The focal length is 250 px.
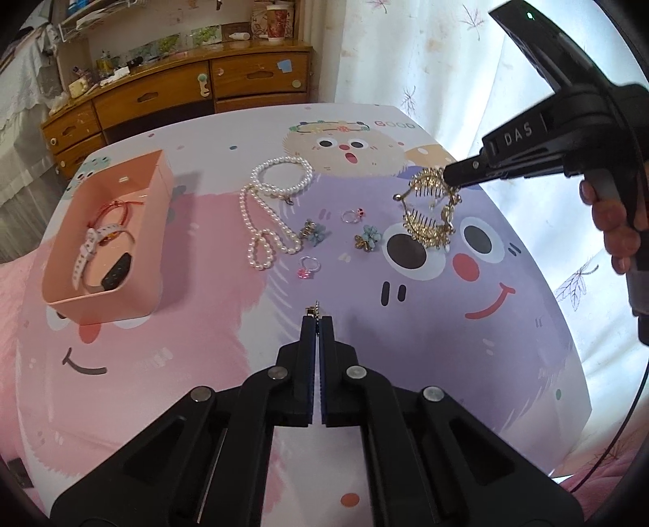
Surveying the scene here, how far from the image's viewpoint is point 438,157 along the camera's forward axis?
0.343 meters

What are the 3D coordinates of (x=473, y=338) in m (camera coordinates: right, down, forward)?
(0.136, 0.073, 0.178)

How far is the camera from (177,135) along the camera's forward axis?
0.337 meters

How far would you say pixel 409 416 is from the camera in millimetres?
61

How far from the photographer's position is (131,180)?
0.235 meters

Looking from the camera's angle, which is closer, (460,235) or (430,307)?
(430,307)

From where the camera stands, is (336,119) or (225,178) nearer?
(225,178)

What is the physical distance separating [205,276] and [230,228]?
56 mm

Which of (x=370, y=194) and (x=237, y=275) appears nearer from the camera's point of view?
(x=237, y=275)

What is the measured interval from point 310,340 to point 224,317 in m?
0.105

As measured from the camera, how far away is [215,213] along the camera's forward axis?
238mm

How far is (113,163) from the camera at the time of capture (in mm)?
294

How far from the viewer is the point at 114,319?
157 millimetres

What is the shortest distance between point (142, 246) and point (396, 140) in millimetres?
375

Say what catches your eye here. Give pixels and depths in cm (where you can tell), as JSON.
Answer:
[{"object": "pearl necklace", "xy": [268, 211]}, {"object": "gold hair comb", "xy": [428, 211], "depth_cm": 25.7}, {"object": "white watch", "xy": [91, 251]}, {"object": "white curtain", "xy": [426, 53], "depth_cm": 29.4}, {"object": "pink box", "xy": [106, 231], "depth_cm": 20.7}, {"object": "small oval brooch", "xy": [313, 311]}]

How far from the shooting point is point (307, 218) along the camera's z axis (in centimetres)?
24.2

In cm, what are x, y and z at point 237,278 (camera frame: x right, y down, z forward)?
(-6.7, 1.9, 19.8)

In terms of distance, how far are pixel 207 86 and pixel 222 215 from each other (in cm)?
74.9
